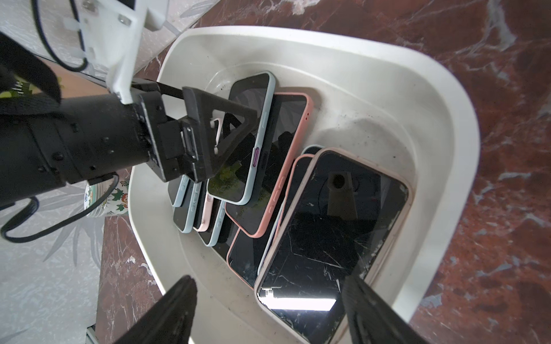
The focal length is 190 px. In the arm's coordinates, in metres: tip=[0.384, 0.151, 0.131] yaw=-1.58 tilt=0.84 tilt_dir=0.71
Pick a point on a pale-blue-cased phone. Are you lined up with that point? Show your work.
Pale-blue-cased phone: pixel (253, 89)
Going straight down, the gripper lands at: (329, 249)
Offset right in the image ≈ -0.089 m
Offset up in the image ≈ 0.163 m
Image right, in the arm's axes = (cos(yaw), sin(yaw)) = (cos(-1.58), sin(-1.58)) = (-0.009, -1.000)
Image up, in the arm's axes = (-sin(yaw), cos(yaw)) = (1.000, -0.009)
Move = offset right × image right + offset up × image up = -0.089 × (-0.009, -1.000) + 0.163 × (1.000, -0.009) = (0.164, 0.088) m
Target = tip + move = (0.384, 0.151) + (0.164, 0.088) = (0.548, 0.239) m
Length of the move = √(0.164² + 0.088²) = 0.186 m
Lined up (within 0.02 m)? 0.186 ≥ 0.02, so no
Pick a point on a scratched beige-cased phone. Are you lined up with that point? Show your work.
Scratched beige-cased phone: pixel (333, 226)
Going straight down, the gripper lands at: (329, 249)
Offset right in the image ≈ 0.004 m
Offset up in the image ≈ 0.018 m
Image right, in the arm's axes = (cos(yaw), sin(yaw)) = (cos(-1.58), sin(-1.58)) = (-0.009, -1.000)
Image up, in the arm's axes = (-sin(yaw), cos(yaw)) = (1.000, -0.009)
Move = offset right × image right + offset up × image up = 0.004 × (-0.009, -1.000) + 0.018 × (1.000, -0.009) = (0.018, -0.004) m
Target = tip + move = (0.384, 0.151) + (0.018, -0.004) = (0.402, 0.147) m
Length of the move = √(0.018² + (-0.004)²) = 0.018 m
Lined up (within 0.02 m)? 0.018 < 0.02, so yes
